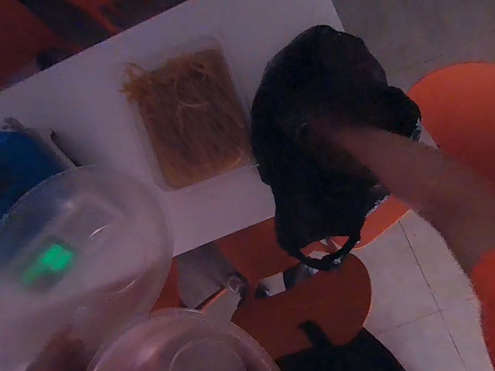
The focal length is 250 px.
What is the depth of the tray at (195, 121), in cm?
58.5
